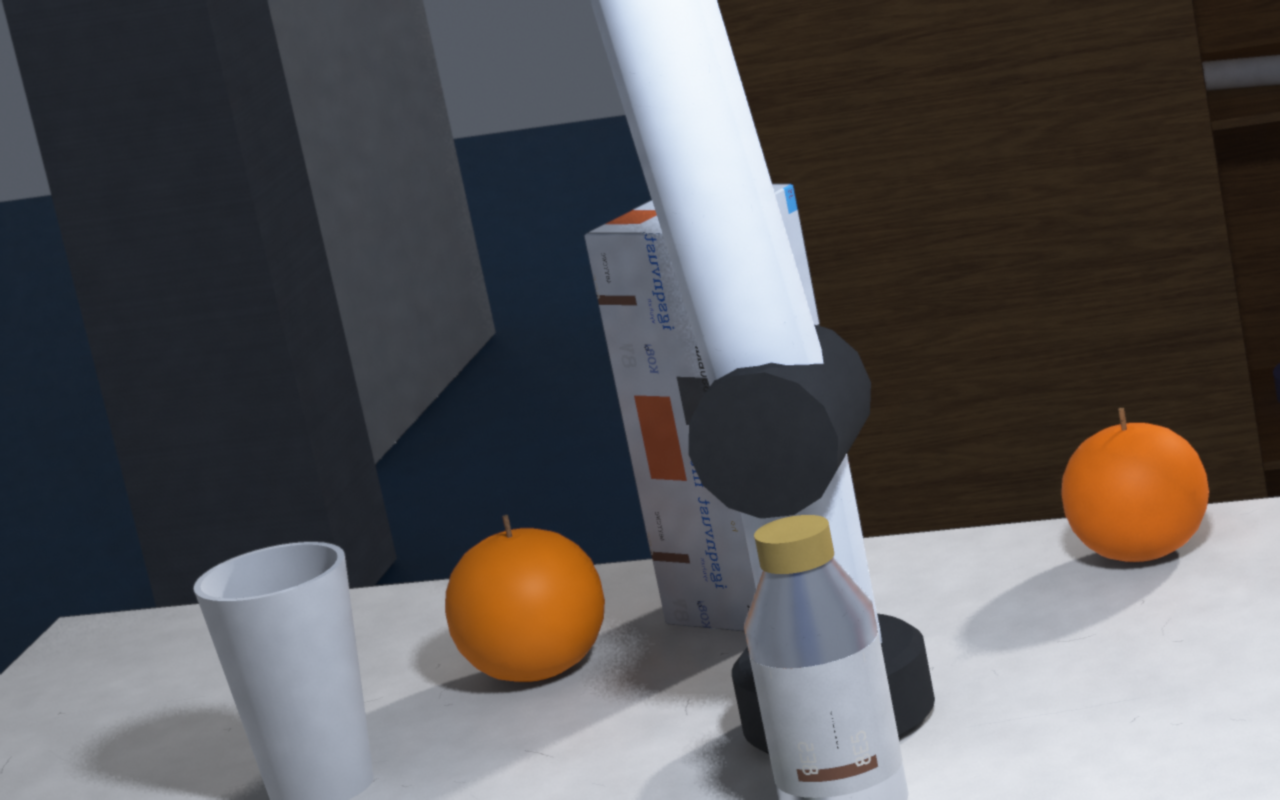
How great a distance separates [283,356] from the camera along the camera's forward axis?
3.840 meters

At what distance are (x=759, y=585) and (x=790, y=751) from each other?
0.067 meters

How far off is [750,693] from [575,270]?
3829 millimetres

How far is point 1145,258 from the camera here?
112.23 inches

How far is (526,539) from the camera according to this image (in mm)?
1564

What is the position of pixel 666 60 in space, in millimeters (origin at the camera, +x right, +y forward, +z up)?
(11, 1358, 135)

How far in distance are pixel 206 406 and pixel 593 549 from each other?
1.575ft

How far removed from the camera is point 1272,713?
1382 mm

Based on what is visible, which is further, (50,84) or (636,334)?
(50,84)

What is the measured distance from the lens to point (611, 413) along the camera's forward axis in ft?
14.729

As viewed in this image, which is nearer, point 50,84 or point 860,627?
point 860,627

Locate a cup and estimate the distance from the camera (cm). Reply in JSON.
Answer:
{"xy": [292, 667], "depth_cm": 145.9}

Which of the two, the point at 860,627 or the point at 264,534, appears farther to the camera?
the point at 264,534

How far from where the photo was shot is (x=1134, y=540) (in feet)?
5.071

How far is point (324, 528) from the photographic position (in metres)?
3.899

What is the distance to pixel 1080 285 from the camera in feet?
9.411

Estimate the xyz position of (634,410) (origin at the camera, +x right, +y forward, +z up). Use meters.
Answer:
(-0.003, 1.580, -0.005)

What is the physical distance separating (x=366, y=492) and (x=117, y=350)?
343 millimetres
